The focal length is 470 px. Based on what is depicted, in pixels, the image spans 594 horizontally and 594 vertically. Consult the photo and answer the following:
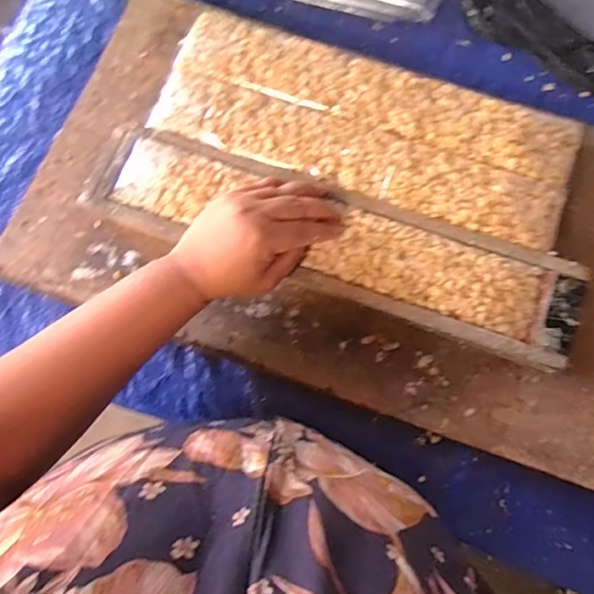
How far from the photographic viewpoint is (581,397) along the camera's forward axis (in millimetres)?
386

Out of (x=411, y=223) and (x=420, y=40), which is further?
(x=420, y=40)

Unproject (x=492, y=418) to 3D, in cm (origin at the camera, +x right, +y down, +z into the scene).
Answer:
(16.2, 9.8, 38.8)

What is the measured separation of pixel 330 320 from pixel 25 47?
1.447 ft

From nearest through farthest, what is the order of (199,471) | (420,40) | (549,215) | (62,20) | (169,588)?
(169,588) → (199,471) → (549,215) → (420,40) → (62,20)

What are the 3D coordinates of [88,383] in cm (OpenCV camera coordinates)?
(-13.8, 5.6, 34.7)

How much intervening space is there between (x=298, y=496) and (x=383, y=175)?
256 millimetres

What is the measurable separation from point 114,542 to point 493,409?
28.5 cm

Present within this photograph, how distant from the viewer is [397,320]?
0.41 meters

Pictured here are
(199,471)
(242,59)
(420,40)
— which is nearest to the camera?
(199,471)

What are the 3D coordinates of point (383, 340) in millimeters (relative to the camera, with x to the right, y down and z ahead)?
(77, 36, 414)

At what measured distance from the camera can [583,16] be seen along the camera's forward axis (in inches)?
17.15

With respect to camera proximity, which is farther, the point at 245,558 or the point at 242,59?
the point at 242,59

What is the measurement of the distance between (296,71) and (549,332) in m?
0.32

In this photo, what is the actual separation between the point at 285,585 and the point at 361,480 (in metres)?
0.08

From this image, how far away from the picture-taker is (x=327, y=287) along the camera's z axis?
1.268ft

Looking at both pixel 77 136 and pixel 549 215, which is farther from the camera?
pixel 77 136

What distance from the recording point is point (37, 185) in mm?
467

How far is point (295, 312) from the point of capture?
425 millimetres

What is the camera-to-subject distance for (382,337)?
16.30 inches

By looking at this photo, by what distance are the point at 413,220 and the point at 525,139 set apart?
125 millimetres

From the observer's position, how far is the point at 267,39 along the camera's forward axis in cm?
42.2

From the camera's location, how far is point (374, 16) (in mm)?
471
